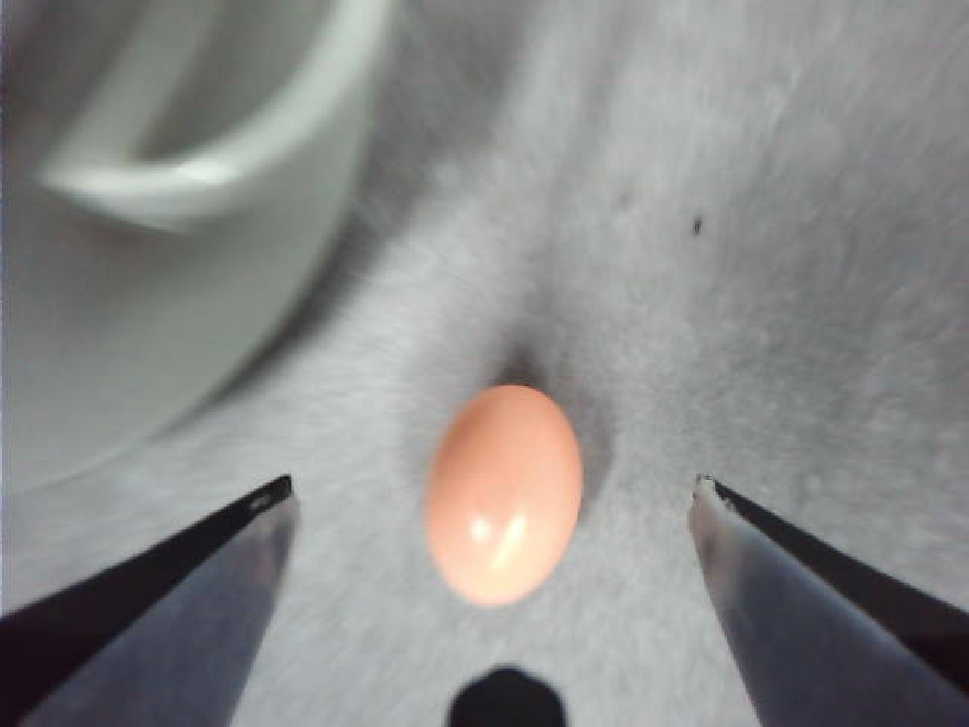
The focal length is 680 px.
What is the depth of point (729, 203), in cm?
21.7
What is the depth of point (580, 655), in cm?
20.5
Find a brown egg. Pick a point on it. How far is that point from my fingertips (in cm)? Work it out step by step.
Where the fingertips would meet: at (495, 492), depth ≈ 13.4 cm
Brown egg: at (506, 476), depth ≈ 17.0 cm
Forward = object depth − fingertip depth = 17.0 − 13.4 = 3.6 cm
Right of the fingertips ≈ 0.3 cm
Down from the fingertips ≈ 0.3 cm
Total distance = √(forward² + right² + down²) = √(3.6² + 0.3² + 0.3²) = 3.6 cm
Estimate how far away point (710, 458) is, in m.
0.209
